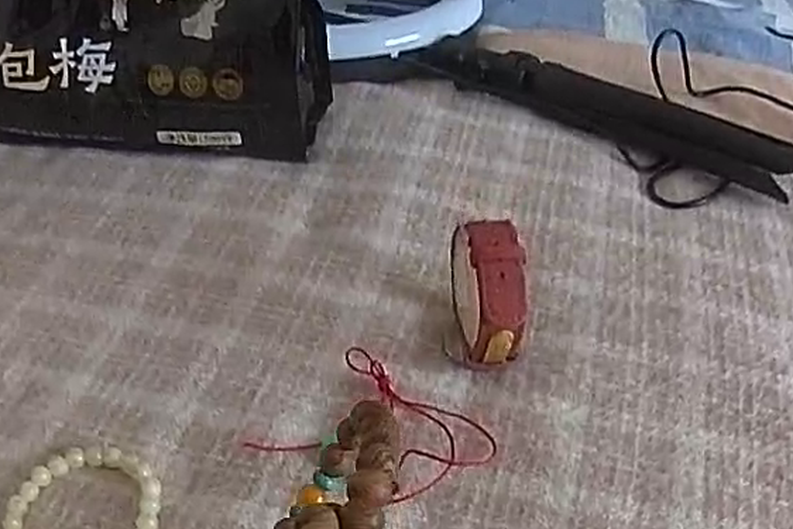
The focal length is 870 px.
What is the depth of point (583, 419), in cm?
32.3
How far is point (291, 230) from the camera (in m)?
0.418
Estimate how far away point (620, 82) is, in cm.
50.7
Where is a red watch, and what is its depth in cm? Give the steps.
Pixel: (486, 247)
Opposite edges: (489, 220), (489, 364)
Size in the image = 364 - 220 = 144 px
Real size ~ 5.6 cm
Distance from the camera = focal length * real size / size in the image = 870 * 5.6 / 144 = 33.8 cm
